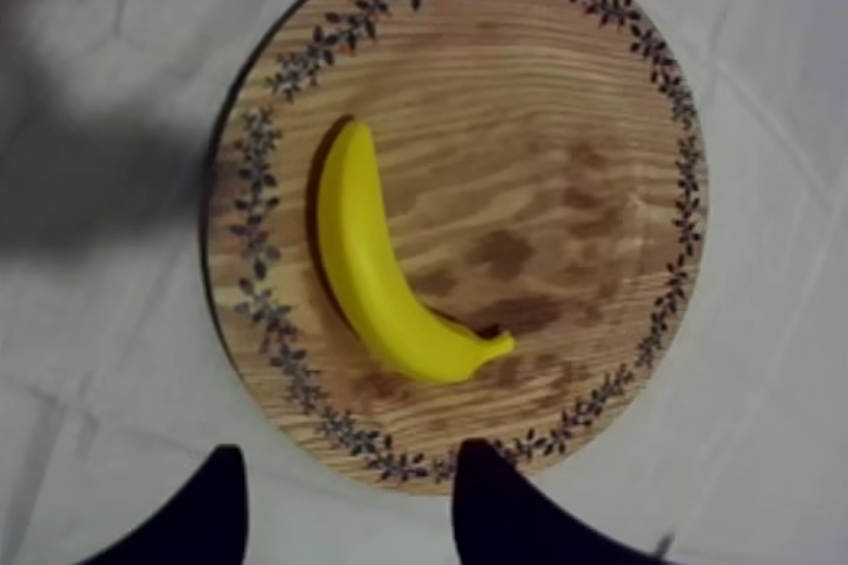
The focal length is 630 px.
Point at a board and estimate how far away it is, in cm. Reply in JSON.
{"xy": [523, 167], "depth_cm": 34.0}
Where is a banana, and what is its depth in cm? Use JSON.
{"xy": [369, 264], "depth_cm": 30.2}
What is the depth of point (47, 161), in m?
0.279
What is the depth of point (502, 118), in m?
0.331
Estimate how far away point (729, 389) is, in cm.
43.4
